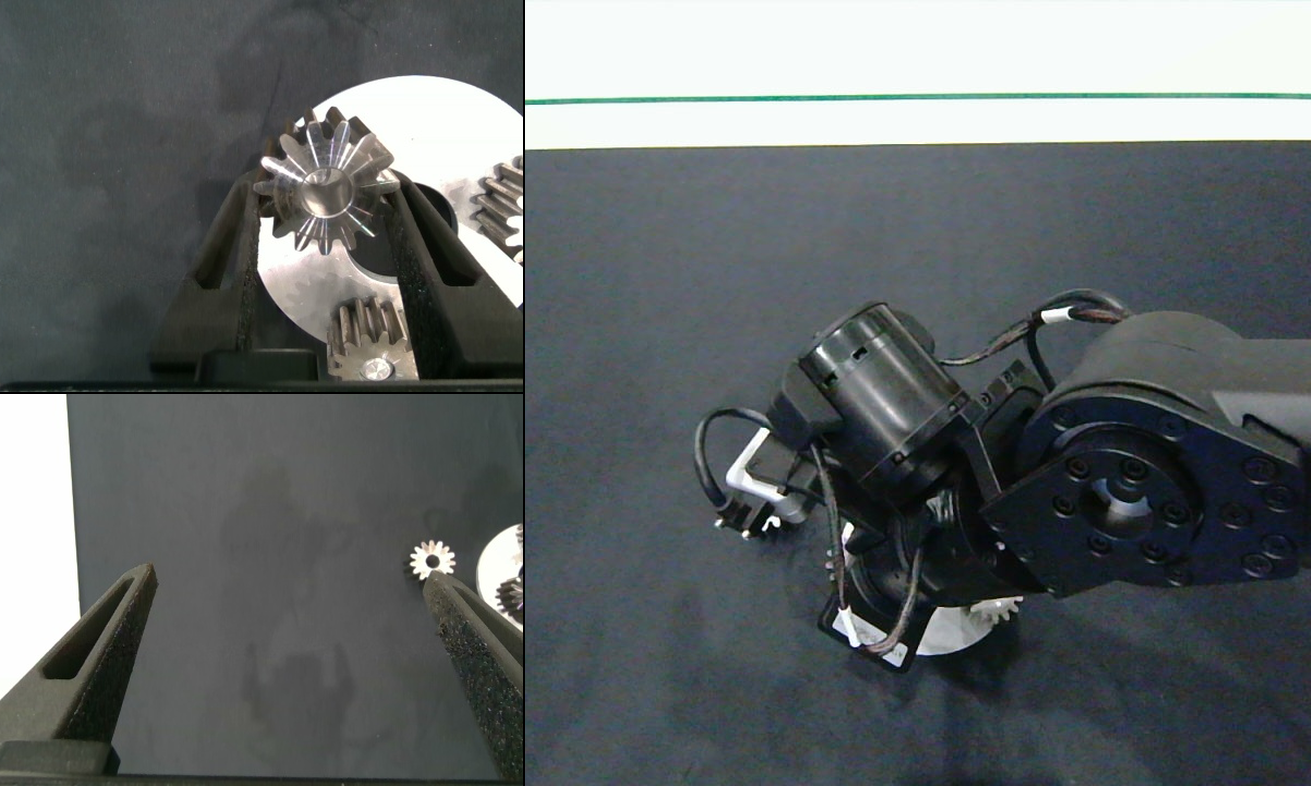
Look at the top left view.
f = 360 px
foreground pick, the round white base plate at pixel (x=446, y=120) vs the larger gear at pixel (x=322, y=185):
the larger gear
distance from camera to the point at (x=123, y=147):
16.9 cm
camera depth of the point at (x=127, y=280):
19.2 cm
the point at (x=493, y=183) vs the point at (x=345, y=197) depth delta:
3.4 cm
